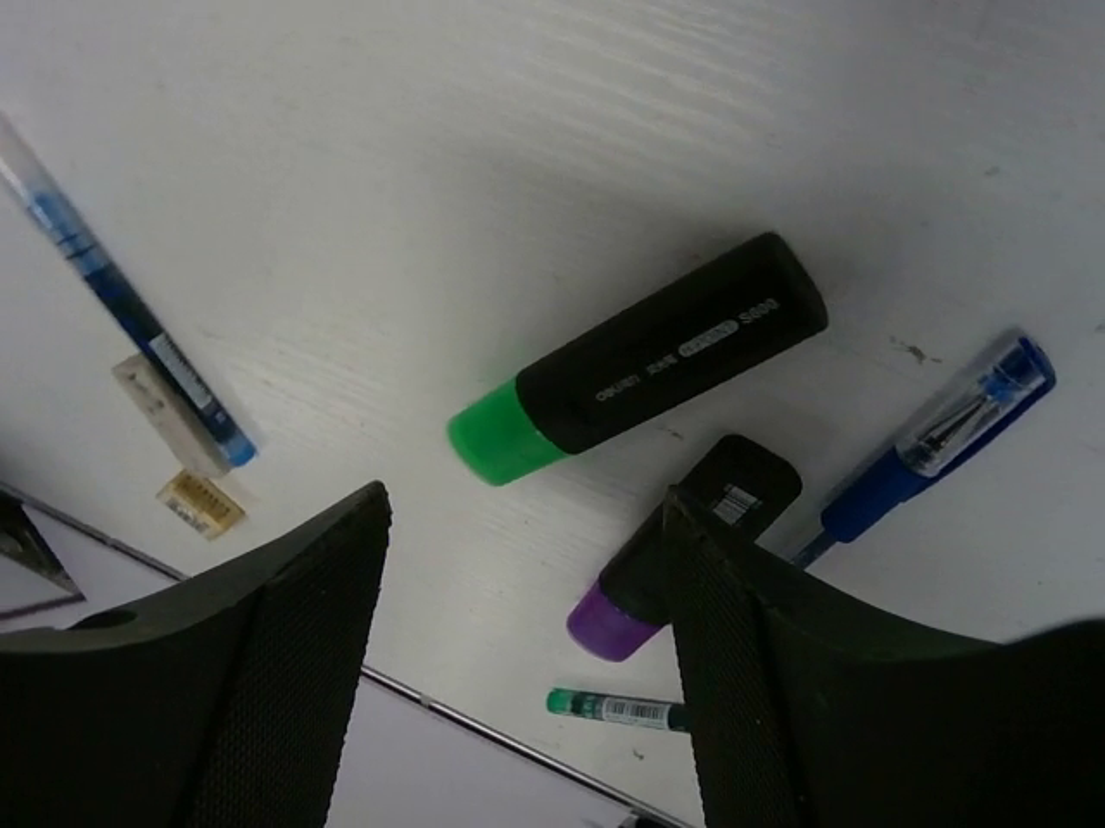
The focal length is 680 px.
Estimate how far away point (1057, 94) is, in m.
0.11
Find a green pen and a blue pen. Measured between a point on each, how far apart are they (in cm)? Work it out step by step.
Green pen: pixel (653, 715), depth ≈ 26.9 cm
Blue pen: pixel (1010, 378), depth ≈ 13.1 cm
Offset across the image ≈ 13.5 cm
Depth offset = 26.9 − 13.1 = 13.8 cm
Total distance = √(offset across the image² + depth offset²) = √(13.5² + 13.8²) = 19.3 cm
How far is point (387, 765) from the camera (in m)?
0.46
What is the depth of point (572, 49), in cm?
12.9
